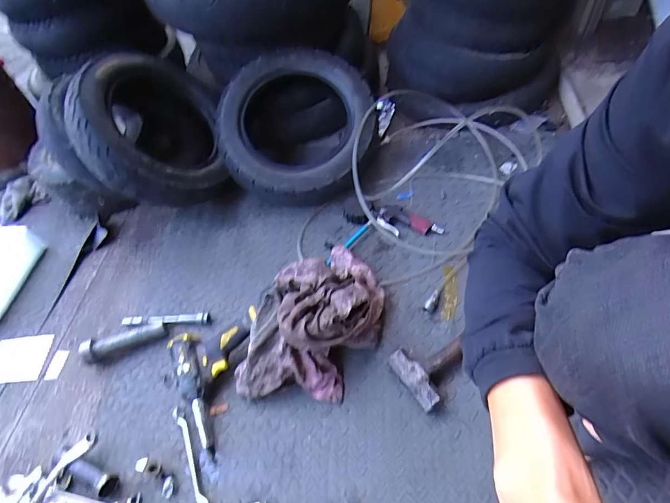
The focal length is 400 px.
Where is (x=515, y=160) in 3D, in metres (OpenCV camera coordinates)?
(0.415, -0.209, 0.924)

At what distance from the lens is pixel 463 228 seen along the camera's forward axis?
0.859 meters

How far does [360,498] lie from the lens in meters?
0.610

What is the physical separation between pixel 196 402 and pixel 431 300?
18.37 inches

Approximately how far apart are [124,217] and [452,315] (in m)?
0.894

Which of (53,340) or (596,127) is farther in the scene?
(53,340)

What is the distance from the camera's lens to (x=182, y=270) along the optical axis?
949 mm

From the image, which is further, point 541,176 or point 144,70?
point 144,70

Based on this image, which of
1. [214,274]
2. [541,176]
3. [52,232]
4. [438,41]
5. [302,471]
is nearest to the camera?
[541,176]

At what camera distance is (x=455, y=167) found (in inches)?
37.71

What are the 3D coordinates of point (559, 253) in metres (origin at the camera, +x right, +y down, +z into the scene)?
(0.182, 0.002, 0.326)

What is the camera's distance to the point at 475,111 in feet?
3.156

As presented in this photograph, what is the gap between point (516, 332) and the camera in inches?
12.54

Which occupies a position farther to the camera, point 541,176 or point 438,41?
point 438,41

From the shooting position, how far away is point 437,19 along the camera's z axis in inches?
30.11

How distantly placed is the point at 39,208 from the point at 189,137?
464 millimetres

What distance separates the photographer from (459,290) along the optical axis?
78.3cm

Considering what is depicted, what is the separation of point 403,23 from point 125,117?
30.08 inches

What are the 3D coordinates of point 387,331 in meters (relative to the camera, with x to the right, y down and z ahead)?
(0.100, 0.154, 0.768)

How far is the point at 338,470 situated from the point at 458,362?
0.867 feet

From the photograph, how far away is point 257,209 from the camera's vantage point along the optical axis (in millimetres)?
989

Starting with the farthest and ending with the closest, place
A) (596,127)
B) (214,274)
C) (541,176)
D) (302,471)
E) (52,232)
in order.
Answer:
(52,232) > (214,274) > (302,471) > (541,176) > (596,127)

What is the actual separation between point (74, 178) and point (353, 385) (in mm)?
776
